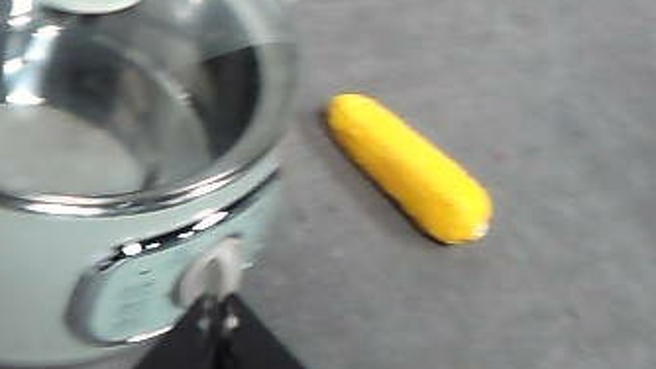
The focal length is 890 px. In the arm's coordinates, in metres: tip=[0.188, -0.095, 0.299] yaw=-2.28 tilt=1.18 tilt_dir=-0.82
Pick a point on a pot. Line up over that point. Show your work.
Pot: at (24, 203)
Going straight down, the gripper lands: below the picture
Gap right in the picture ≈ -0.037 m
Gap up in the picture ≈ 0.152 m
Picture right, in the arm's axes = (cos(yaw), sin(yaw)) = (cos(-2.28), sin(-2.28)) = (-0.651, -0.759)
Picture up, in the arm's axes = (-sin(yaw), cos(yaw)) = (0.759, -0.651)
Move = gap right × picture right + gap up × picture up = -0.037 × (-0.651, -0.759) + 0.152 × (0.759, -0.651) = (0.139, -0.071) m
New position = tip + move = (0.188, -0.095) + (0.139, -0.071) = (0.327, -0.166) m
Length of the move = √(0.139² + (-0.071)²) = 0.156 m
Lined up to begin with (within 0.02 m)? 0.156 ≥ 0.02, so no
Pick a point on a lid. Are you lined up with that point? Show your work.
Lid: at (36, 36)
Going straight down, the gripper lands: below the picture
Gap right in the picture ≈ -0.051 m
Gap up in the picture ≈ 0.330 m
Picture right, in the arm's axes = (cos(yaw), sin(yaw)) = (cos(-2.28), sin(-2.28)) = (-0.651, -0.759)
Picture up, in the arm's axes = (-sin(yaw), cos(yaw)) = (0.759, -0.651)
Move = gap right × picture right + gap up × picture up = -0.051 × (-0.651, -0.759) + 0.330 × (0.759, -0.651) = (0.284, -0.176) m
New position = tip + move = (0.188, -0.095) + (0.284, -0.176) = (0.472, -0.271) m
Length of the move = √(0.284² + (-0.176)²) = 0.334 m
Lined up (within 0.02 m)? 0.334 ≥ 0.02, so no
